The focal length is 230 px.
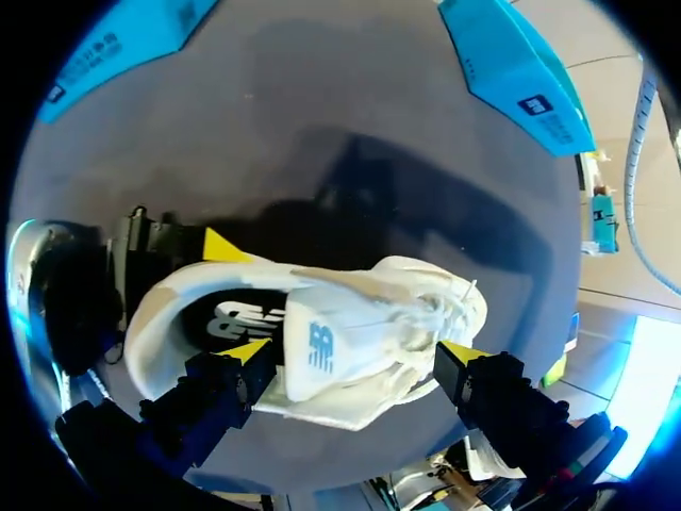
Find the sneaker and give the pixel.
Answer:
[362,318]

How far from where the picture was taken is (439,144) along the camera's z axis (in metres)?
0.225

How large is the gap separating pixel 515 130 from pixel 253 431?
0.611 metres

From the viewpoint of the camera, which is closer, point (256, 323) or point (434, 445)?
point (256, 323)

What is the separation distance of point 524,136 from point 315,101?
398 mm

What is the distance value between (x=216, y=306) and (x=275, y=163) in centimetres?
12.5

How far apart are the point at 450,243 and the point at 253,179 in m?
0.215

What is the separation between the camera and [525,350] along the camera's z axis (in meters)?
0.356

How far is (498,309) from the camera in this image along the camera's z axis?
0.957 feet

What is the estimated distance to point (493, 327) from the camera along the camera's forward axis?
0.292m

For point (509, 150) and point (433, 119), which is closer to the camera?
point (433, 119)

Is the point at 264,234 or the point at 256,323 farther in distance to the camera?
the point at 264,234

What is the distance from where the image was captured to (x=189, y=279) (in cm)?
9.2

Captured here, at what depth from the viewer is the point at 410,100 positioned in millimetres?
207

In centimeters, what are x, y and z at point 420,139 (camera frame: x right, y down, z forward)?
(7.2, -13.6, 21.6)

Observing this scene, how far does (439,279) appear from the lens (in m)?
0.179

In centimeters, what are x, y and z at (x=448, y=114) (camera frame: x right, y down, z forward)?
(12.0, -19.1, 22.6)

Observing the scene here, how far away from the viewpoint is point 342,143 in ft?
0.618
